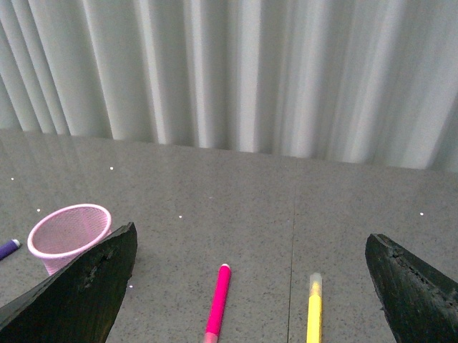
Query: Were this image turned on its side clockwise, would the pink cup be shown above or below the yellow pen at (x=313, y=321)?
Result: above
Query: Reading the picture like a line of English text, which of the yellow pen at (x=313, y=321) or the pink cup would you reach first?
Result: the pink cup
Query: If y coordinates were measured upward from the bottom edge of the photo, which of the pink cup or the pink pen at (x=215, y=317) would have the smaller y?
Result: the pink pen
